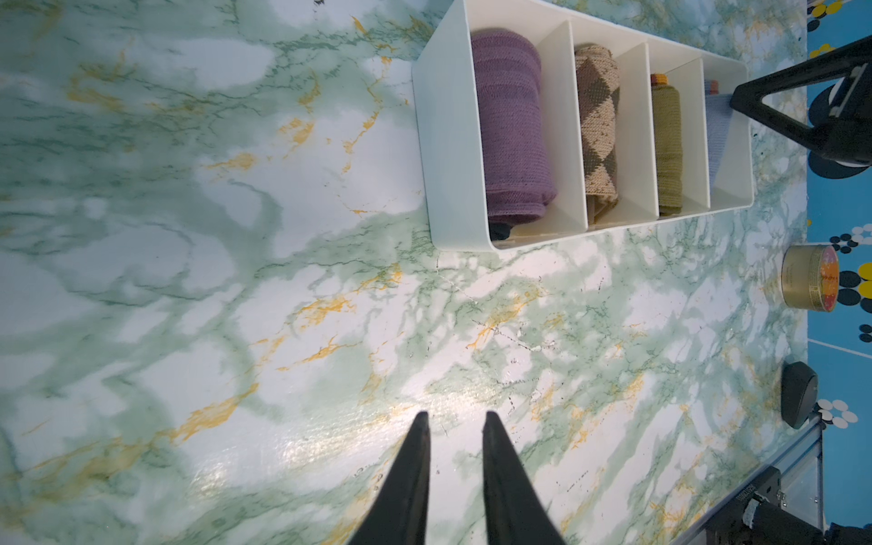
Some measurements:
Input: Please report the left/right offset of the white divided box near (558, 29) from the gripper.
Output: The lateral move that lines the hand up with the white divided box near (558, 29) is 6.5 centimeters to the right.
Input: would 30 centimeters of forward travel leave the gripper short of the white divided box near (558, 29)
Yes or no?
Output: No
